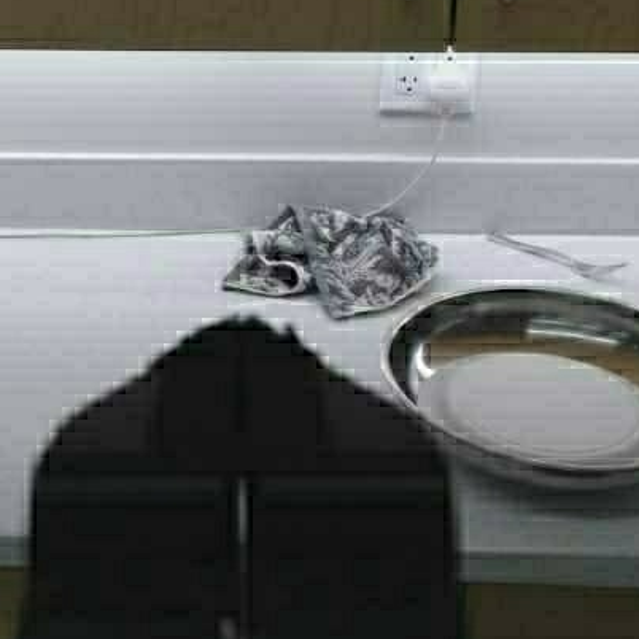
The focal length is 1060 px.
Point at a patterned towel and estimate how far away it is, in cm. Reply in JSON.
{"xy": [367, 263], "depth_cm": 114.8}
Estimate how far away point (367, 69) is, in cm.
119.9
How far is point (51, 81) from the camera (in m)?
1.220
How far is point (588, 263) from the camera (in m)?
1.204
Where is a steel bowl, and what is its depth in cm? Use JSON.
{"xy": [568, 390], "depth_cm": 97.7}
